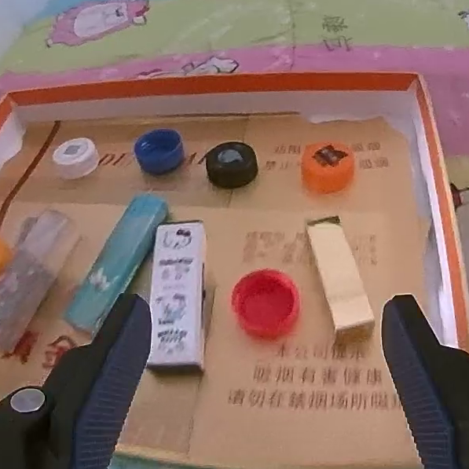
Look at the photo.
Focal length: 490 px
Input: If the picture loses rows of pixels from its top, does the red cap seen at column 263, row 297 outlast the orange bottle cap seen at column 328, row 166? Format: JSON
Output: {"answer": "yes"}
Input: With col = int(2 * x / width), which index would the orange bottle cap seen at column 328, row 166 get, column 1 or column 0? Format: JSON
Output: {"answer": "column 1"}
